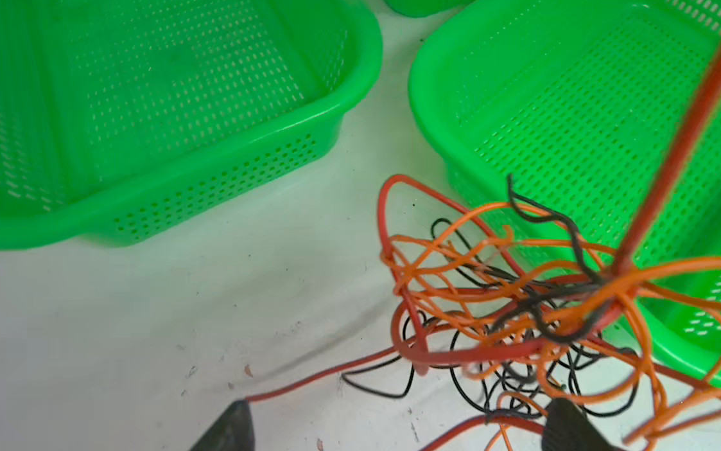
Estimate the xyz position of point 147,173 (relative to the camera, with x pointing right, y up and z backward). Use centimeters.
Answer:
(-11.1, 2.7, -23.9)

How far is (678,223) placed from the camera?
31.4 cm

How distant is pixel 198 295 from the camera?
0.313 meters

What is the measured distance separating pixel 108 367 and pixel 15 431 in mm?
54

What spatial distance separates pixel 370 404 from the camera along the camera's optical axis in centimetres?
28.1

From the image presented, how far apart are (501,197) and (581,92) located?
8.32 inches

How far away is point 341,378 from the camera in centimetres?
28.8

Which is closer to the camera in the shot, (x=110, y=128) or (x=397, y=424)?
(x=397, y=424)

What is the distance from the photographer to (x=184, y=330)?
1.001 feet

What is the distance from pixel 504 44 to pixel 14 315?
0.385m

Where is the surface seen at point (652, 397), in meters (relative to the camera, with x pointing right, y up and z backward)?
(0.189, -0.103, -0.271)

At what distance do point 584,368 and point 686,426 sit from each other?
6.6 cm

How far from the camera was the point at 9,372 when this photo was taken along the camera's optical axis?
300mm

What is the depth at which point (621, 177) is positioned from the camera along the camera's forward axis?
1.085ft

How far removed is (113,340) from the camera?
304 mm

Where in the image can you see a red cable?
[694,116]

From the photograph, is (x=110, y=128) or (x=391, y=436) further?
(x=110, y=128)

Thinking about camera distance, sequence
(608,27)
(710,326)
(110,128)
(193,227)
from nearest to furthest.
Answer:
(710,326) < (193,227) < (110,128) < (608,27)
